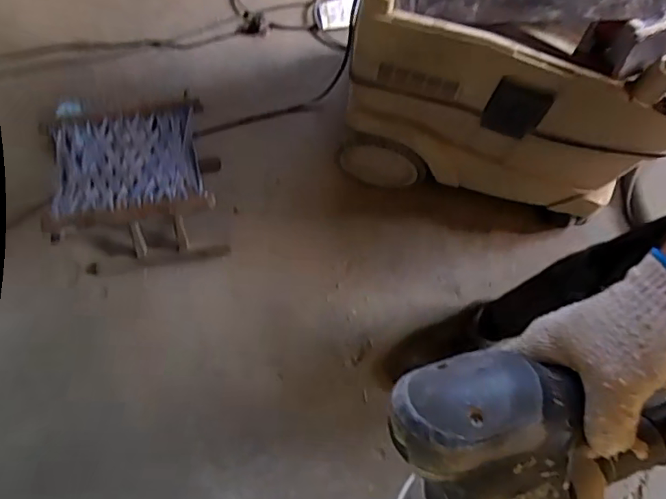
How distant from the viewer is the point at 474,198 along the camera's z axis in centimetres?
118.1

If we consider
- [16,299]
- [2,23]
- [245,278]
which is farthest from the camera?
[2,23]

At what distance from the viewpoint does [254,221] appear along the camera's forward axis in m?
1.176

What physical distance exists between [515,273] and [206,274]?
678mm

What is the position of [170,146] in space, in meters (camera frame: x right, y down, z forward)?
(-0.299, -0.190, 0.968)

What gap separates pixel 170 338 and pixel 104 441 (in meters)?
0.218

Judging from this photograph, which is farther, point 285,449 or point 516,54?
point 285,449

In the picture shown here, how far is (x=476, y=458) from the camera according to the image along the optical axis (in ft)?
0.915

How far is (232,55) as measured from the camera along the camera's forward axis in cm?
134.6

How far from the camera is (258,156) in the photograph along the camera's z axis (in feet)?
4.025

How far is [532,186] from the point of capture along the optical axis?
1032 mm

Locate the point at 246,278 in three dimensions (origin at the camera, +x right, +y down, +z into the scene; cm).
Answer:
(-18.7, 6.2, 113.0)

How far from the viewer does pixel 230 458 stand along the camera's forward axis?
1017 mm

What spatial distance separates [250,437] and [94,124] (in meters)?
0.671

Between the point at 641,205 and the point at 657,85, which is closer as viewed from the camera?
the point at 657,85

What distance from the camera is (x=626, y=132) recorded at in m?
0.797

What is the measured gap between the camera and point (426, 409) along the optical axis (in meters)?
0.286

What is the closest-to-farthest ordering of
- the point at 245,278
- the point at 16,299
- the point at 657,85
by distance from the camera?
the point at 657,85 → the point at 16,299 → the point at 245,278

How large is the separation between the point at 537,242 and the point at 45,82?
1295 mm

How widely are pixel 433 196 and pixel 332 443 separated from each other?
572 millimetres

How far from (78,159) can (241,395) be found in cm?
54.7

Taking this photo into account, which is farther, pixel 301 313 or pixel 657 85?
pixel 301 313

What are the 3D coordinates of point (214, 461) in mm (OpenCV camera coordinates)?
(-228, 409, 1013)
